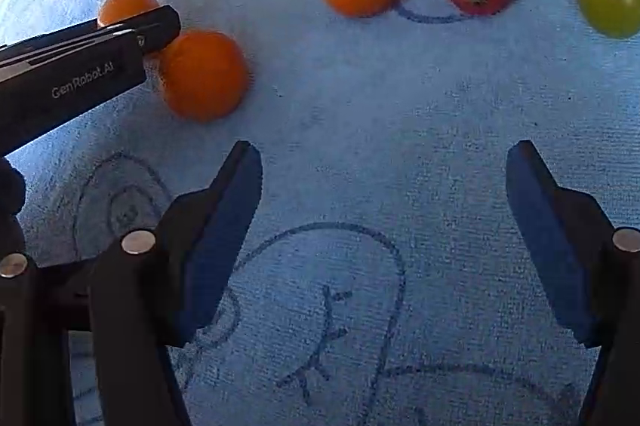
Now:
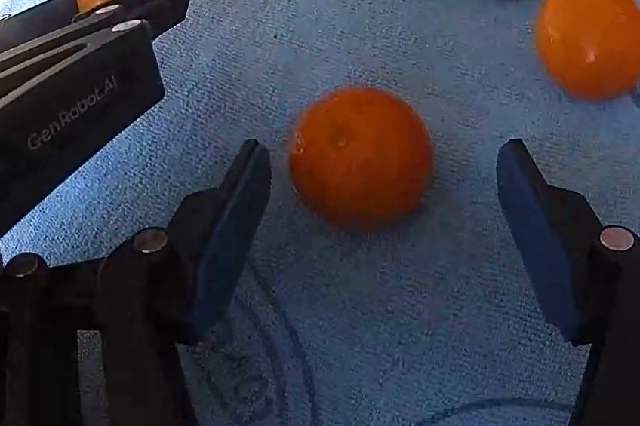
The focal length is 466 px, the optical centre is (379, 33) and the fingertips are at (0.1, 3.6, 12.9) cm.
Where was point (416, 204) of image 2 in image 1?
[233, 95]
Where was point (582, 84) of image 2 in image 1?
[345, 5]
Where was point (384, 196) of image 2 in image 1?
[211, 91]
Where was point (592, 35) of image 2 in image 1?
out of view
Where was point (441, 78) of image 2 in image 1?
[261, 21]
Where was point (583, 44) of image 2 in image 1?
out of view
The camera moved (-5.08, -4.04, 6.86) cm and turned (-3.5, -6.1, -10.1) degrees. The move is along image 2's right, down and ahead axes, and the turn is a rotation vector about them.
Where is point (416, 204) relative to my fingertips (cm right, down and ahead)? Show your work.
Match in image 1: (233, 95)
Lens distortion: small
With the camera's turn undone = (233, 95) rotated by (3.5, 6.1, 10.1) degrees = (280, 44)
Shift in y = 44 - 204 = -160 px
Pixels from centre = 44 - 33 = 11 px
Depth = (focal length · move down - pixels from centre · move ahead) / shift = (466 · (-4.04) - 11 · 6.86) / (-160) = (-1882.64 - 75.46) / (-160) = -1958.1 / (-160) = 12.2 cm
Right of the camera ≈ 1.0 cm
Down from the camera ≈ 4.7 cm
Offset = (right, down, depth) - fingertips = (1.0, 4.7, 12.2) - (0.1, 3.6, 12.9) = (0.9, 1.1, -0.7) cm
Between the fingers? yes
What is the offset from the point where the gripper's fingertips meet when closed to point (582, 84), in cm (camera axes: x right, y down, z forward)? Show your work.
Match in image 1: (345, 5)
Lens distortion: too large to triangulate
Estimated depth ≈ 13.0 cm
Right of the camera ≈ 6.1 cm
Down from the camera ≈ 1.5 cm
Offset = (right, down, depth) - fingertips = (6.1, 1.5, 13.0) - (0.1, 3.6, 12.9) = (6.0, -2.1, 0.1) cm
Between the fingers? no
